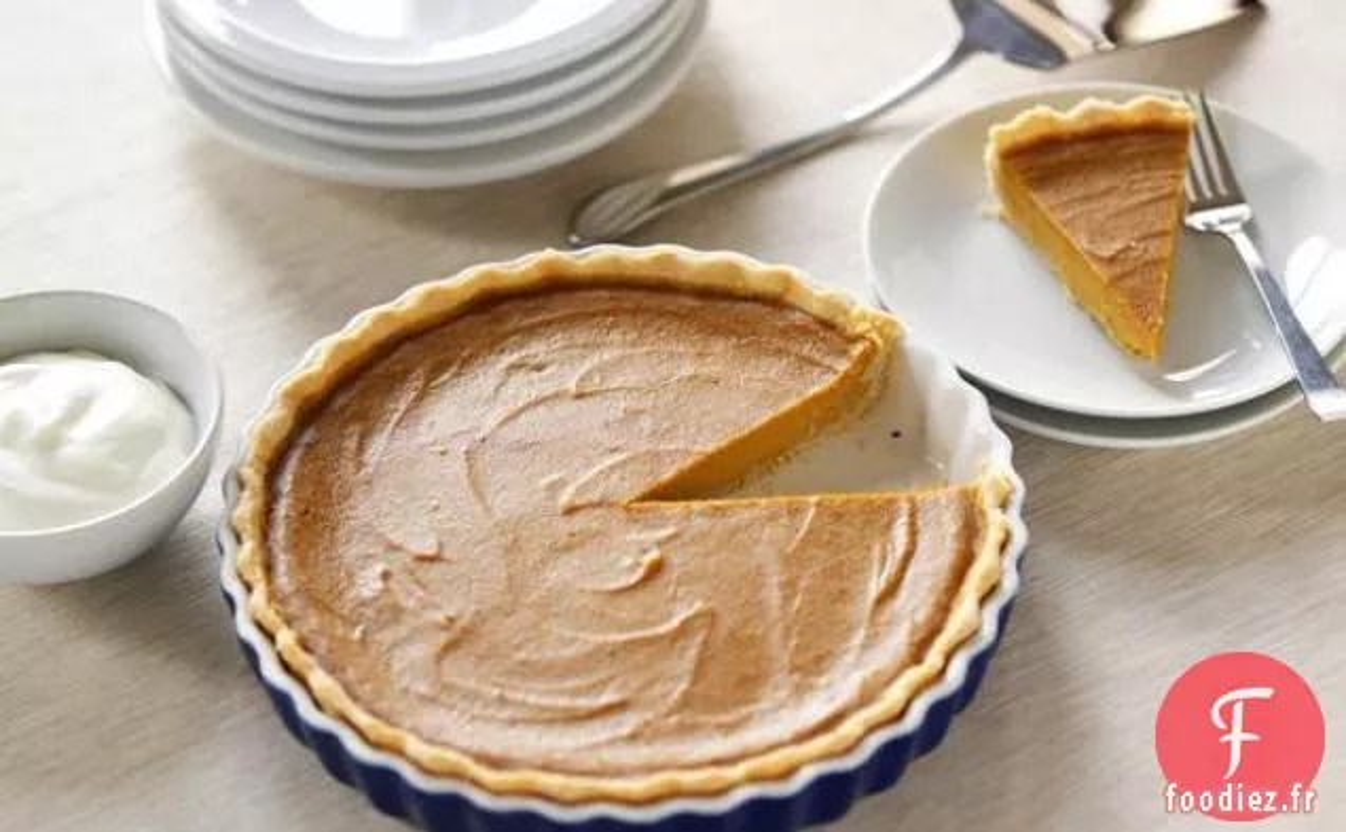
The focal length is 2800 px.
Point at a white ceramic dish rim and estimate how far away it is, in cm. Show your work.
Position in the image: (669, 805)
Edges: (269, 684), (1019, 570)
Apparent size = sqrt((1019 - 269)**2 + (684 - 570)**2) = 759 px
Actual size ~ 23.7 cm
Depth = focal length * actual size / apparent size = 2800 * 23.7 / 759 = 87.4 cm
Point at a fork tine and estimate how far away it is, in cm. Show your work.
Position in the image: (1201, 157)
Edges: (1192, 92), (1207, 200)
Apparent size = sqrt((1207 - 1192)**2 + (200 - 92)**2) = 109 px
Actual size ~ 4.2 cm
Depth = focal length * actual size / apparent size = 2800 * 4.2 / 109 = 107.9 cm
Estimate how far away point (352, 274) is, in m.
1.083
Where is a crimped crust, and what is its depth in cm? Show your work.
Position in the image: (542, 278)
Edges: (250, 443), (987, 589)
Apparent size = sqrt((987 - 250)**2 + (589 - 443)**2) = 751 px
Actual size ~ 25.6 cm
Depth = focal length * actual size / apparent size = 2800 * 25.6 / 751 = 95.4 cm
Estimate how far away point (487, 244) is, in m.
1.094
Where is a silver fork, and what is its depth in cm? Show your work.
Position in the image: (1232, 223)
Edges: (1190, 92), (1334, 418)
Apparent size = sqrt((1334 - 1190)**2 + (418 - 92)**2) = 356 px
Actual size ~ 13.7 cm
Depth = focal length * actual size / apparent size = 2800 * 13.7 / 356 = 107.8 cm
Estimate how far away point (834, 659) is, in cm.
88.8
